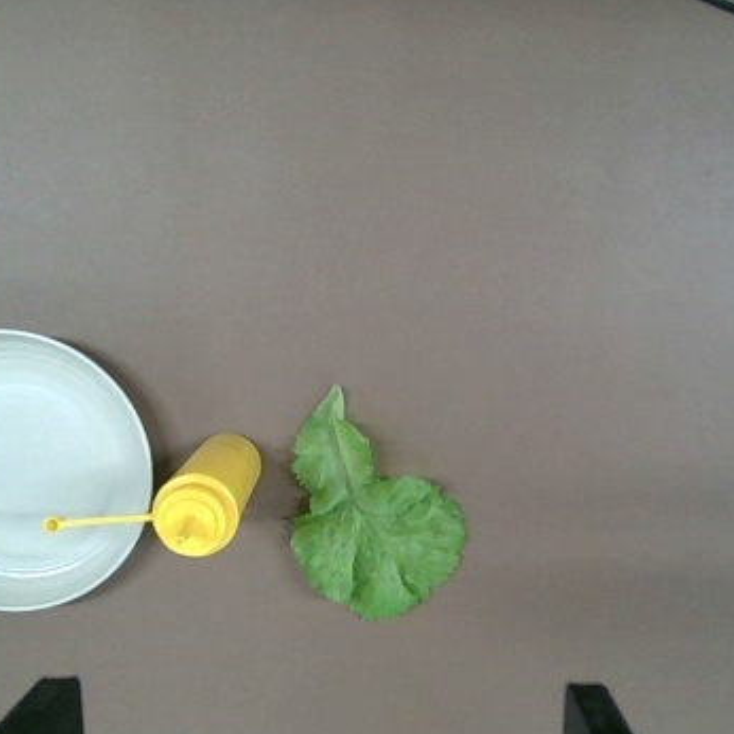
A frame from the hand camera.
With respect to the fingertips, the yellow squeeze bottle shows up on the left side of the frame.
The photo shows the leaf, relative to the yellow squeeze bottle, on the right.
